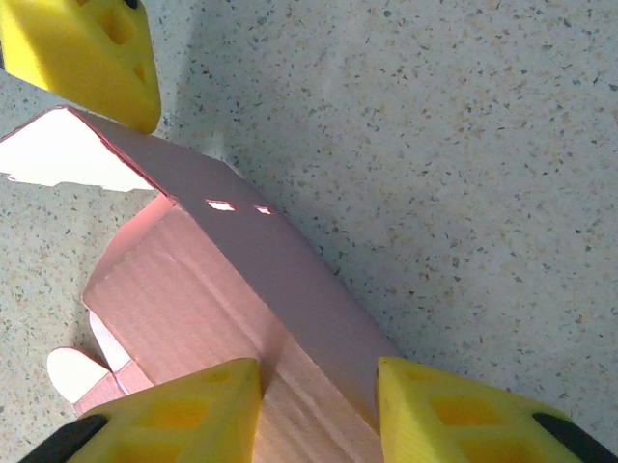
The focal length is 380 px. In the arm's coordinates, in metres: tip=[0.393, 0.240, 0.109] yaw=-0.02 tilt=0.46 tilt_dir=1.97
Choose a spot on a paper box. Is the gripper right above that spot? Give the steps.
Paper box: at (209, 280)
Going straight down, the gripper lands at: (316, 375)
Gap right in the picture ≈ -0.027 m
Gap up in the picture ≈ 0.023 m
Picture right, in the arm's axes = (cos(yaw), sin(yaw)) = (cos(-0.02), sin(-0.02)) = (1.000, -0.020)
Picture up, in the arm's axes = (-sin(yaw), cos(yaw)) = (0.020, 1.000)
Move = gap right × picture right + gap up × picture up = -0.027 × (1.000, -0.020) + 0.023 × (0.020, 1.000) = (-0.027, 0.024) m
Goal = tip + move = (0.393, 0.240) + (-0.027, 0.024) = (0.366, 0.264) m
Distance to move = √((-0.027)² + 0.024²) = 0.036 m
Lined up (within 0.02 m)? 0.036 ≥ 0.02, so no
